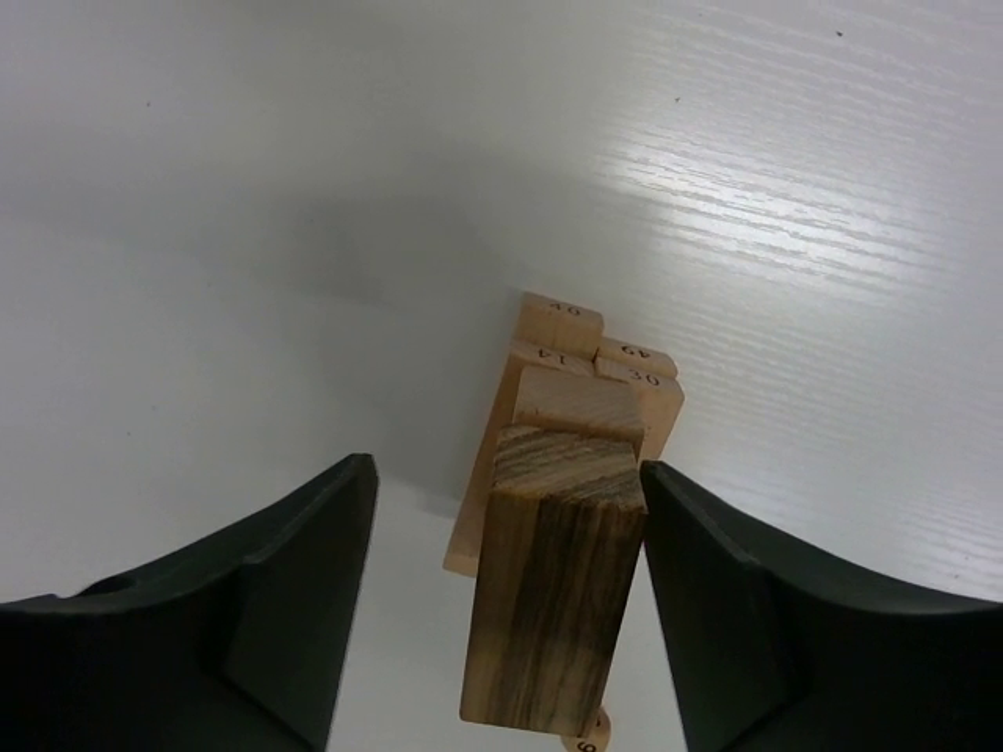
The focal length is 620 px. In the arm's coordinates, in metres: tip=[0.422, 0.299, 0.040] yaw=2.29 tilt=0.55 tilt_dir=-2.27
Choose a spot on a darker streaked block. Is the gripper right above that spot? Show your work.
Darker streaked block: pixel (557, 596)
Where the gripper would land: (501, 473)
Error right in the picture ~ 0.014 m
Error up in the picture ~ -0.008 m
Picture right, in the arm's axes = (cos(yaw), sin(yaw)) = (cos(2.29), sin(2.29)) = (-0.659, 0.752)
Picture up, in the arm's axes = (-sin(yaw), cos(yaw)) = (-0.752, -0.659)
Move = error right * picture right + error up * picture up = 0.014 * (-0.659, 0.752) + (-0.008) * (-0.752, -0.659) = (-0.003, 0.016) m
New position = tip + move = (0.422, 0.299) + (-0.003, 0.016) = (0.419, 0.315) m
Length of the move = sqrt((-0.003)**2 + 0.016**2) = 0.016 m
Lined up (within 0.02 m)? 0.016 < 0.02, so yes
